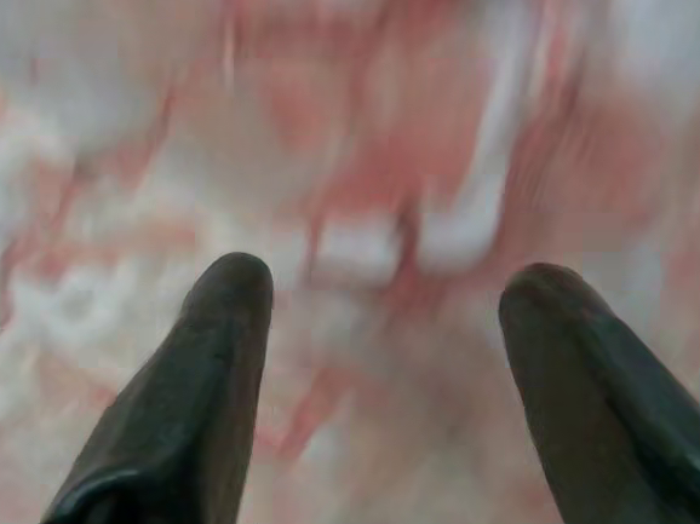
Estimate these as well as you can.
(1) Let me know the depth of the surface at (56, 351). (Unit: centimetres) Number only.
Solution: 22.9
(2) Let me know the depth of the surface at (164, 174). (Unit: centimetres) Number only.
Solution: 15.5
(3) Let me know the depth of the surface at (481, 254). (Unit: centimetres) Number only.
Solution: 14.3
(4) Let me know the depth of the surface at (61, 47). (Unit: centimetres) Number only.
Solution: 13.8
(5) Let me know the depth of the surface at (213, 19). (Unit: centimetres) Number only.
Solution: 12.3
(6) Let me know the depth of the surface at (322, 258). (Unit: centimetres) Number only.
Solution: 15.8
